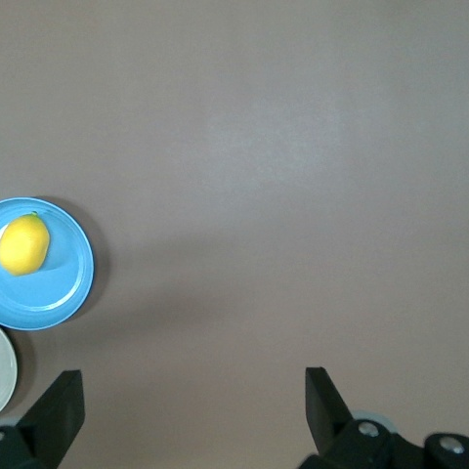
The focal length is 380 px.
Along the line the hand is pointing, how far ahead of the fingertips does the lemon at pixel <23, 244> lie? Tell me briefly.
Estimated 34.6 cm.

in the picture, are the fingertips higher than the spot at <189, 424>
Yes.

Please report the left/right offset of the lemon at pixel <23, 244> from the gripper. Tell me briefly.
Approximately 24.9 cm to the left.

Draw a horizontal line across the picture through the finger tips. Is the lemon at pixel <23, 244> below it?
No.

